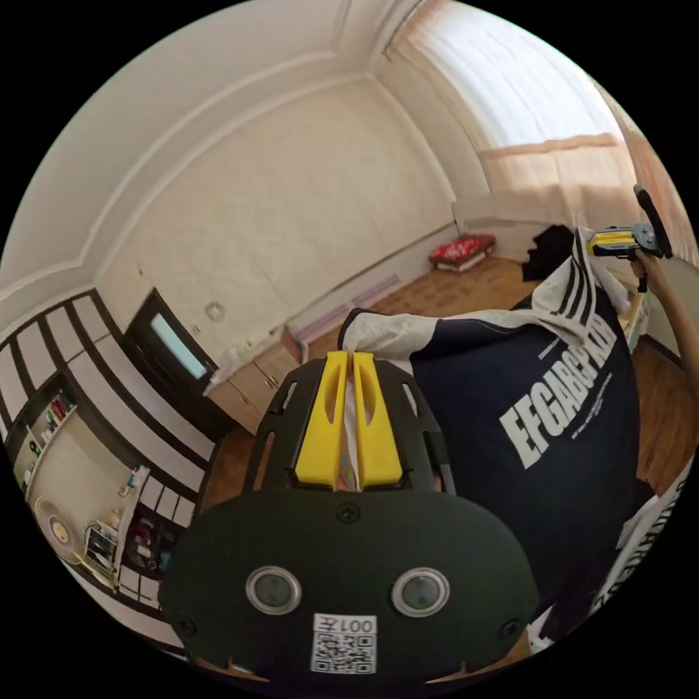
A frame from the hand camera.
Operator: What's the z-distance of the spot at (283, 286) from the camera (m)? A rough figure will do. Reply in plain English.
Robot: It's roughly 1.9 metres from the lens.
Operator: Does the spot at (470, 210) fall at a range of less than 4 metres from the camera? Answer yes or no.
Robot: Yes.
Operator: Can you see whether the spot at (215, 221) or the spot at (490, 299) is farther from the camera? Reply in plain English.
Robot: I think the spot at (215, 221).
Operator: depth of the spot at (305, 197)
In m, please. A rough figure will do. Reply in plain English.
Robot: 1.6 metres from the camera.
